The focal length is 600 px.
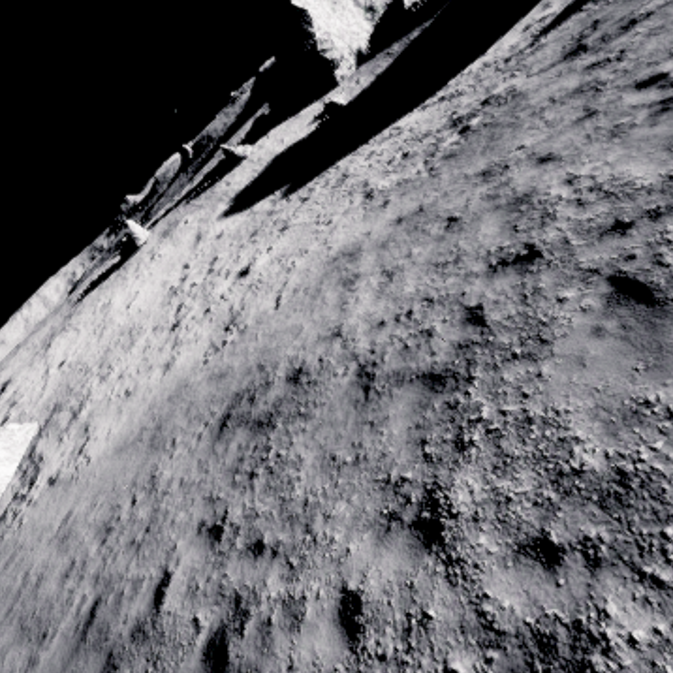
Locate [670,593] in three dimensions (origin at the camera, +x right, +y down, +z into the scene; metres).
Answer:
(2.05, 1.58, 3.62)

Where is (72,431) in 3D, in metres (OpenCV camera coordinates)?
(-8.47, 3.06, 19.51)

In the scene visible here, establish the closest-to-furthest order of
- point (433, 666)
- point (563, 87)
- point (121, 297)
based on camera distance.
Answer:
point (433, 666), point (563, 87), point (121, 297)

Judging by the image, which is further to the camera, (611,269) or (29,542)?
(29,542)

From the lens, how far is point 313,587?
623 centimetres

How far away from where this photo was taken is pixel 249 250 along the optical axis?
24.4 metres

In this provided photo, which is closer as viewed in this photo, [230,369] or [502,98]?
[230,369]

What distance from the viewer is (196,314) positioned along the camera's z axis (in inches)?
831

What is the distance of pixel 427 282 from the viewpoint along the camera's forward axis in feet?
32.6

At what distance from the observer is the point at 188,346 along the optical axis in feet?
60.8

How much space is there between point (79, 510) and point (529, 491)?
11903mm

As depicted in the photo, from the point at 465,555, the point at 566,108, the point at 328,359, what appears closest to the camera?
the point at 465,555

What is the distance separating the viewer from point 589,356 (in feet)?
18.7

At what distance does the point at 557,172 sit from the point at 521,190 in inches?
26.9

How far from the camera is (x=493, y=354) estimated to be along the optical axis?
274 inches

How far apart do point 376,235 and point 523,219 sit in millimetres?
5660

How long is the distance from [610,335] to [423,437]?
2.26m

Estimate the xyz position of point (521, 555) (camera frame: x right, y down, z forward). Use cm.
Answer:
(145, 171, 462)

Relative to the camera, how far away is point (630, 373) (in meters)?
5.16

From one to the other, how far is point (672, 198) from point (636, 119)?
2.92 m

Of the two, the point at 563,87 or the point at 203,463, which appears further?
the point at 563,87

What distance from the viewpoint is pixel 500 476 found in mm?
5420

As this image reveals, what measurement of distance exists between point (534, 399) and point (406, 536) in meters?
1.83
